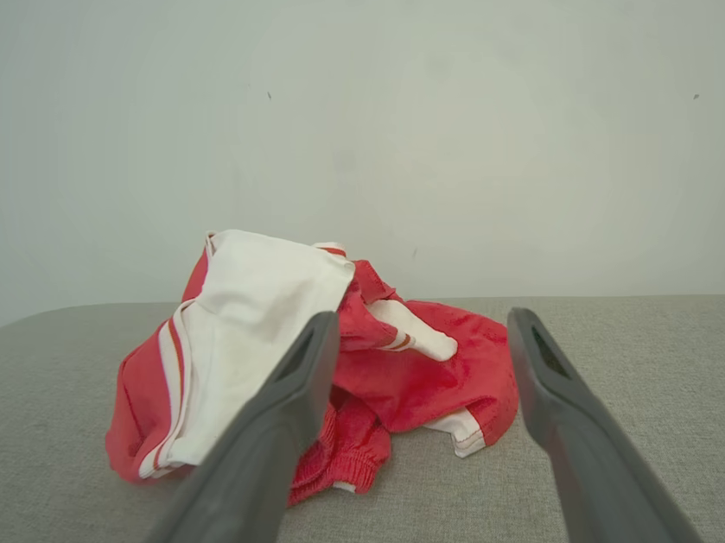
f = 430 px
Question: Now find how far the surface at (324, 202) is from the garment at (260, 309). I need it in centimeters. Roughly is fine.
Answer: Around 44 centimeters.

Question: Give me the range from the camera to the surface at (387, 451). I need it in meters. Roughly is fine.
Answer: Around 0.25 meters.

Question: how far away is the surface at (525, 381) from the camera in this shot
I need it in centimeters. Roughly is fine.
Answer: Around 9 centimeters.

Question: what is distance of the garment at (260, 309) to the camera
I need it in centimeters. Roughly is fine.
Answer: Around 24 centimeters.

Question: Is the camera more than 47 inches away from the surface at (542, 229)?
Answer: No.

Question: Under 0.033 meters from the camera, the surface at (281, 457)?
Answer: No.

